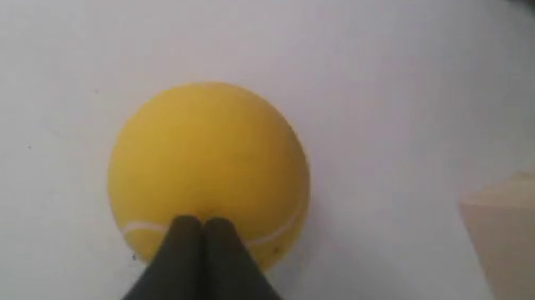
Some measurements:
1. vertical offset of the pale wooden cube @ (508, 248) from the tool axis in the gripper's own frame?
3.1 cm down
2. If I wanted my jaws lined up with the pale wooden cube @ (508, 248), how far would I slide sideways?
10.3 cm to the right
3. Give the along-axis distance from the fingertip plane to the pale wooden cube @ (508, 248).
approx. 4.9 cm
